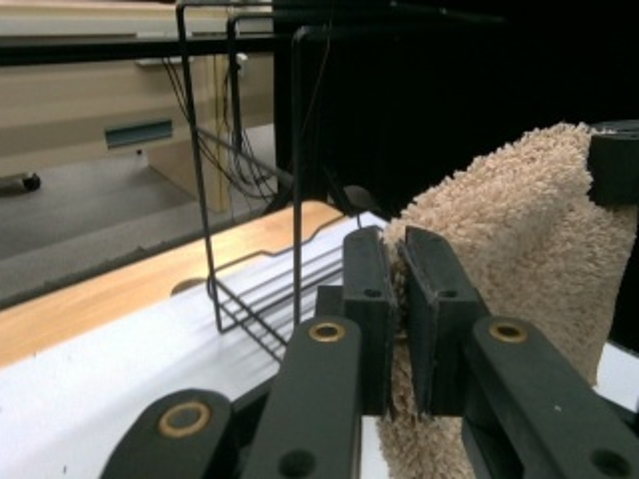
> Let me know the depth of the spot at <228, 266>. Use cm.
49.8 cm
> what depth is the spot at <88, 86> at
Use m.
1.255 m
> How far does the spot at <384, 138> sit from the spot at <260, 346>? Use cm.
120.6 cm
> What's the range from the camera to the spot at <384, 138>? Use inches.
57.9 in
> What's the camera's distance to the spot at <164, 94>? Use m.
1.399 m
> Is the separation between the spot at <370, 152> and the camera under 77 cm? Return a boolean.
false
